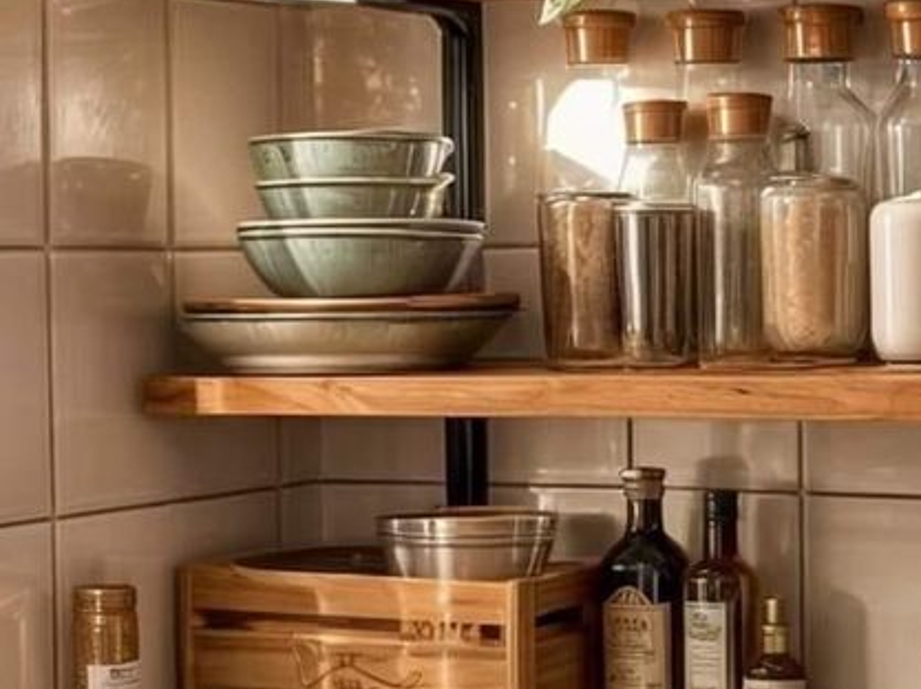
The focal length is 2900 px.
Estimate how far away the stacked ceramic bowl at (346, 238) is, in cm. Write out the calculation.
Endpoints: (182, 308), (514, 308)
Actual size: about 25.1 cm
Size in the image = 514 - 182 = 332 px
Depth = focal length * actual size / size in the image = 2900 * 25.1 / 332 = 219.2 cm
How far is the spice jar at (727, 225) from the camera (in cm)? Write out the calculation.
Endpoints: (736, 88), (724, 360)
Actual size: about 20.3 cm
Size in the image = sqrt((736 - 724)^2 + (360 - 88)^2) = 272 px
Depth = focal length * actual size / size in the image = 2900 * 20.3 / 272 = 216.4 cm
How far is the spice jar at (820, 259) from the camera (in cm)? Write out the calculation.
Endpoints: (799, 126), (798, 361)
Actual size: about 17.0 cm
Size in the image = sqrt((799 - 798)^2 + (361 - 126)^2) = 235 px
Depth = focal length * actual size / size in the image = 2900 * 17.0 / 235 = 209.8 cm
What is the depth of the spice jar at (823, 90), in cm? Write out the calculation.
Endpoints: (844, 3), (866, 203)
Actual size: about 15.4 cm
Size in the image = sqrt((866 - 844)^2 + (203 - 3)^2) = 201 px
Depth = focal length * actual size / size in the image = 2900 * 15.4 / 201 = 222.2 cm
